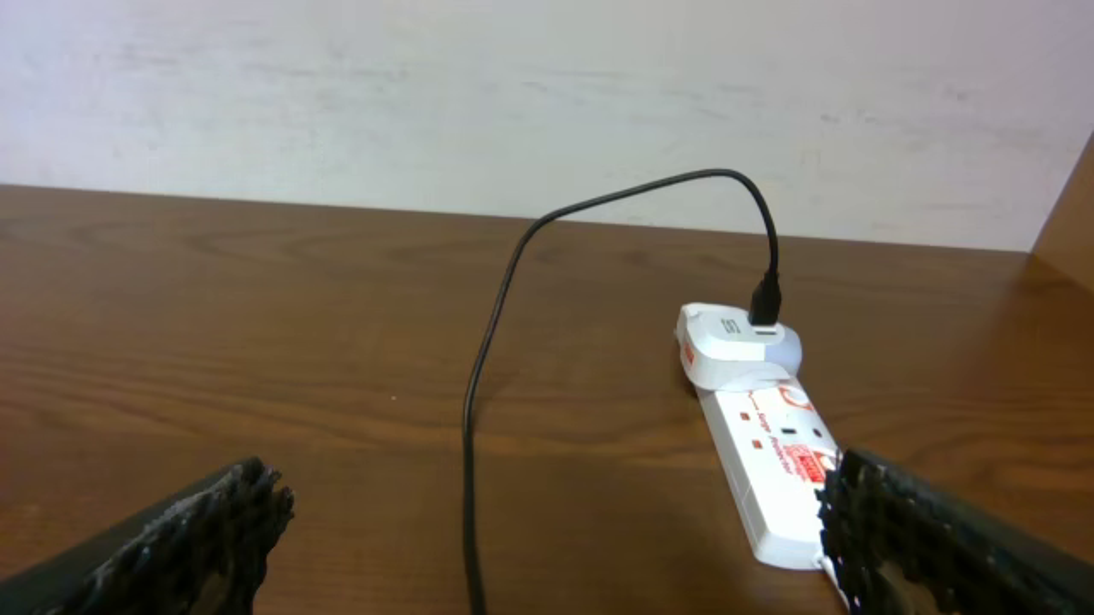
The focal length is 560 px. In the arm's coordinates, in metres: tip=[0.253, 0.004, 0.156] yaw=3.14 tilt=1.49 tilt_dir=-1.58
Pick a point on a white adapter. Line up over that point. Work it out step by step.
White adapter: pixel (739, 357)
Spot straight below the gripper: below the picture
Offset right in the picture ≈ 0.120 m
Offset up in the picture ≈ 0.206 m
Picture right, in the arm's axes = (cos(yaw), sin(yaw)) = (cos(3.14), sin(3.14)) = (-1.000, 0.002)
Picture up, in the arm's axes = (-sin(yaw), cos(yaw)) = (-0.002, -1.000)
Move = offset right × picture right + offset up × picture up = 0.120 × (-1.000, 0.002) + 0.206 × (-0.002, -1.000) = (-0.120, -0.206) m
Goal = tip + move = (0.253, 0.004) + (-0.120, -0.206) = (0.133, -0.202) m
Distance to move = √((-0.120)² + (-0.206)²) = 0.238 m
Lined up before moving (within 0.02 m)? 0.238 ≥ 0.02, so no
